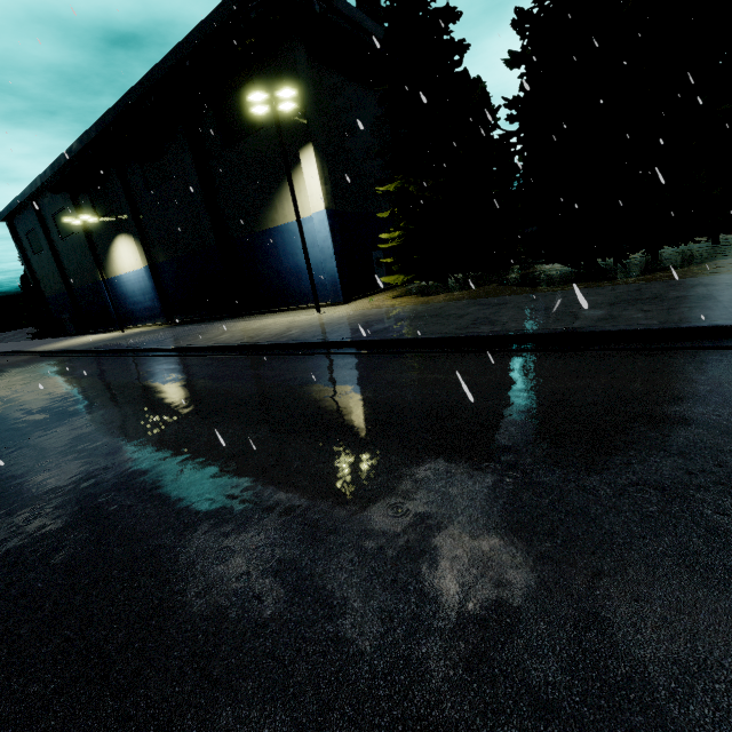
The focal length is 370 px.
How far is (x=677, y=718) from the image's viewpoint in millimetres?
1704

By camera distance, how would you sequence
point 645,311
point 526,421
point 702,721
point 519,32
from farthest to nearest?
point 519,32, point 645,311, point 526,421, point 702,721

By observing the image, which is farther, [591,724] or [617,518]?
[617,518]

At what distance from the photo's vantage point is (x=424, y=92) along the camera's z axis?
18.0m

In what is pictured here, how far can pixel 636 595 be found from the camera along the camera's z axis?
2285mm

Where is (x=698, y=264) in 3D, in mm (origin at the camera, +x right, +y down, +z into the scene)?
(11326, -3451, 12477)

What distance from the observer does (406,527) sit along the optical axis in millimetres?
3213

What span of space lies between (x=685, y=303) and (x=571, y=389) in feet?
14.9

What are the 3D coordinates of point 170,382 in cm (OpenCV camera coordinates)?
(-558, 47, 1048)

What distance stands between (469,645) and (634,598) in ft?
3.52

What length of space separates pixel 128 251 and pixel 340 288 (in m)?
24.3

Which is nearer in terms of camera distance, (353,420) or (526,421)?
(526,421)

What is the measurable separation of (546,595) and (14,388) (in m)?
19.6

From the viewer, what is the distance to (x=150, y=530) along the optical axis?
388cm

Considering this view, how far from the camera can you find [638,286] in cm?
1004

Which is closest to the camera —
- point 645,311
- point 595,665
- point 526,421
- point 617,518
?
point 595,665

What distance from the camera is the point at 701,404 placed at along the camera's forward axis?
13.9 feet

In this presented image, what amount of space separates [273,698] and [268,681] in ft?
0.37

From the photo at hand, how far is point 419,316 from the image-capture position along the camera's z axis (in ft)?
39.2

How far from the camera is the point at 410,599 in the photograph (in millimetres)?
2541

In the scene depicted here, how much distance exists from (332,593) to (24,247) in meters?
64.4

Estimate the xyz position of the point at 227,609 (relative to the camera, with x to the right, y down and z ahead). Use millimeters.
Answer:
(-1043, 1824, 2746)

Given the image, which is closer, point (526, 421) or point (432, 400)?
point (526, 421)
